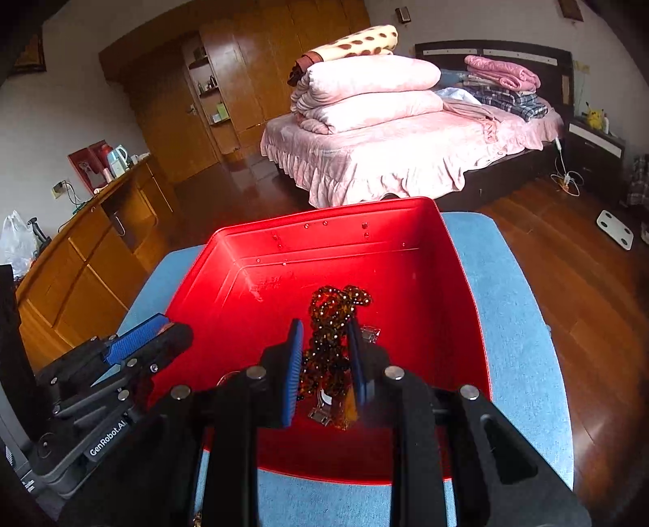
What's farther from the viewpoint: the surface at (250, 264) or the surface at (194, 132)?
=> The surface at (194, 132).
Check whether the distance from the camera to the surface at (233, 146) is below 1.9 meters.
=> No.
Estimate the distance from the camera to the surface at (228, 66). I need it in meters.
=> 2.16 meters.
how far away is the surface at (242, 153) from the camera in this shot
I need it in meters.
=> 2.95 meters.
